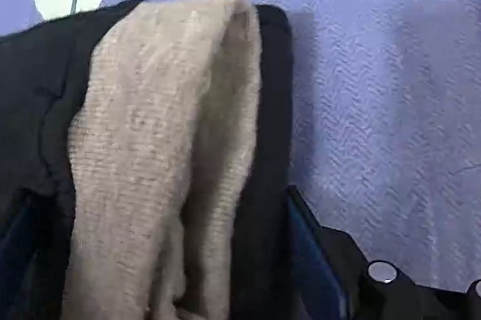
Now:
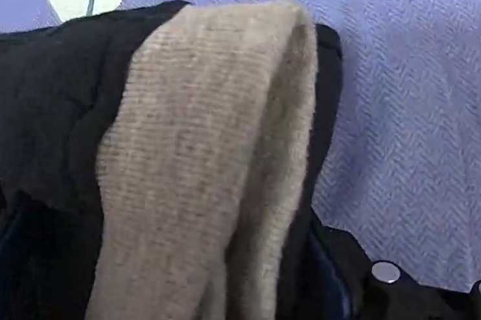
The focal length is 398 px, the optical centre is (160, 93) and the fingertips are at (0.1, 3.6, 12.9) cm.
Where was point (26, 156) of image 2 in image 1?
[7, 146]
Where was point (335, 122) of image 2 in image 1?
[292, 94]
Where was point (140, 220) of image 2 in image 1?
[106, 189]
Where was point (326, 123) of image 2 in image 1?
[279, 96]
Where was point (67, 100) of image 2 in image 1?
[40, 92]
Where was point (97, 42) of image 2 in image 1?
[64, 40]
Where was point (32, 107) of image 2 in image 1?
[11, 102]
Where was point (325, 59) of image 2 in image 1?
[271, 39]
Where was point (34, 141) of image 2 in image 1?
[13, 132]
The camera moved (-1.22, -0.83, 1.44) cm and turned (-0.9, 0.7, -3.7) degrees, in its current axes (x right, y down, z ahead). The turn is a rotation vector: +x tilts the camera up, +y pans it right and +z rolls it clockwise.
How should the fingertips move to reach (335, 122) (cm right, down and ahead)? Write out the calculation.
Match in image 1: (292, 94)
Lens distortion: too large to triangulate
Estimated depth ≈ 11.5 cm
Right of the camera ≈ 5.4 cm
Down from the camera ≈ 0.9 cm
From the fingertips = (right, down, depth) - fingertips = (5.4, 0.9, 11.5) - (0.1, 3.6, 12.9) = (5.3, -2.7, -1.4) cm
Between the fingers? no
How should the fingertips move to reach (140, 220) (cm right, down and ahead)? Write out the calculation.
Match in image 1: (106, 189)
Lens distortion: small
Corrected for the turn = (106, 189) rotated by (0.9, -0.7, 3.7) degrees = (95, 179)
Shift in x = 95 - 140 = -45 px
Pixels from centre = 95 - 160 = -65 px
Depth = (focal length * move right - pixels from centre * move ahead) / shift = (398 * (-1.22) - (-65) * 1.44) / (-45) = (-485.56 - (-93.6)) / (-45) = -391.96 / (-45) = 8.7 cm
Right of the camera = (x - centre x) * depth / focal length = (140 - 160) * 8.7 / 398 = -0.4 cm
Down from the camera = (y - centre y) * depth / focal length = (220 - 93) * 8.7 / 398 = 2.8 cm
From the fingertips = (right, down, depth) - fingertips = (-0.4, 2.8, 8.7) - (0.1, 3.6, 12.9) = (-0.5, -0.8, -4.2) cm
Between the fingers? no
